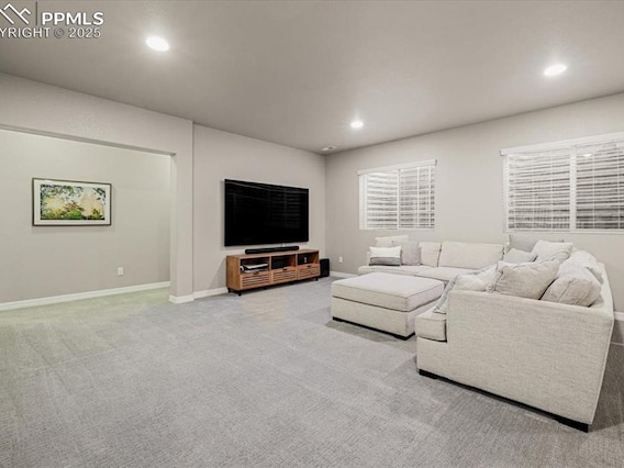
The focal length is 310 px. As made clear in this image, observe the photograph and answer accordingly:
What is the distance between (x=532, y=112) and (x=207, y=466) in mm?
5275

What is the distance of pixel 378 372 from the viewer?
2379 millimetres

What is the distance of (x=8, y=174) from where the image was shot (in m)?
4.30

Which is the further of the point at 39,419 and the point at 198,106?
the point at 198,106

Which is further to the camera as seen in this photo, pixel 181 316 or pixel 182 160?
pixel 182 160

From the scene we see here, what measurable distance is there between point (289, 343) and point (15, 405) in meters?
1.92

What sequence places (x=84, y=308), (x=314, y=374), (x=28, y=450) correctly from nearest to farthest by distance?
(x=28, y=450), (x=314, y=374), (x=84, y=308)

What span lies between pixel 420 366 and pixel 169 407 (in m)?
1.75

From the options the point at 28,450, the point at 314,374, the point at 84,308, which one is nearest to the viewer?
the point at 28,450

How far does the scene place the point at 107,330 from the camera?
342 centimetres

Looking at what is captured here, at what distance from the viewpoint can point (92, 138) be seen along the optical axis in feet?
12.5

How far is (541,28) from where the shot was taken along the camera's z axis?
7.90ft

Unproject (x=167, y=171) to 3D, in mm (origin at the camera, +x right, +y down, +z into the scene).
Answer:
(-2704, -1165, 5911)

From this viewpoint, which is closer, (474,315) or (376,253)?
(474,315)

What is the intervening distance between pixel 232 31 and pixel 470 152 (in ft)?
12.9

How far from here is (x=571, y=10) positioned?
7.24 ft

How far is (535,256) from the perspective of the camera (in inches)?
138

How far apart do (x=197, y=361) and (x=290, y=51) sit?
9.17 ft

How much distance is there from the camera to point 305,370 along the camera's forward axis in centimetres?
243

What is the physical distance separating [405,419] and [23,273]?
5.24m

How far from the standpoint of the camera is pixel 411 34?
2534 mm

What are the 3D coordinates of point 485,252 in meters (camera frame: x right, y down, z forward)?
(2.51, 0.26, 4.47)

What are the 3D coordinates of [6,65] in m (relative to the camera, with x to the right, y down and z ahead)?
(-2.92, -1.61, 3.04)
